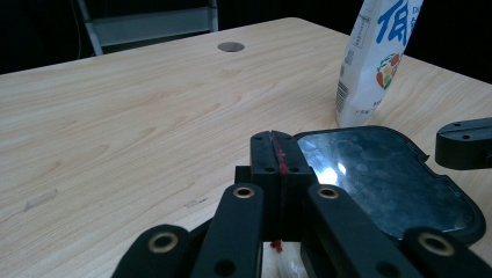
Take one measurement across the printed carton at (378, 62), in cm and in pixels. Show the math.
Real span ~ 5.7 cm
Edges: (346, 50), (397, 69)
Span in pixels = sqrt((397 - 346)**2 + (69 - 50)**2) = 54 px
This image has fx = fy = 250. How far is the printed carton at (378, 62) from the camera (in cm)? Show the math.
Distance = focal length * real span / span in pixels = 250 * 5.7 / 54 = 26.4 cm
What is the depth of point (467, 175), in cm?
24.0
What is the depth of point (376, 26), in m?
0.224
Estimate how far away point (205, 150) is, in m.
0.254
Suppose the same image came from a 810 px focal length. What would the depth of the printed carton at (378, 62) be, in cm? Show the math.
Distance = focal length * real span / span in pixels = 810 * 5.7 / 54 = 85.5 cm
